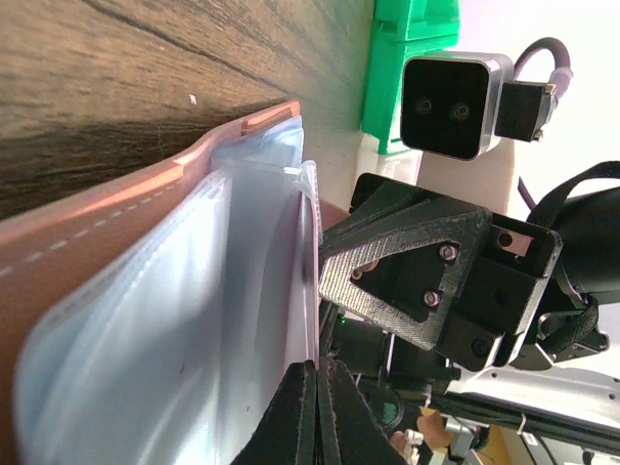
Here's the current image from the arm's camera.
The surface at (348, 441) lies at a distance from the surface at (271, 372) of about 72 millimetres.
The surface at (436, 176) lies at a distance from the surface at (468, 178) of about 16 millimetres.
The surface at (501, 331) lies at a distance from the surface at (322, 248) of about 93 millimetres.
For the surface at (271, 372) versus the surface at (468, 178), the deeper object is the surface at (468, 178).
Of the two, the surface at (346, 415) and the surface at (436, 176), the farther is the surface at (436, 176).
Between the surface at (322, 248) and the surface at (348, 441), the nearer to the camera turns out to be the surface at (348, 441).
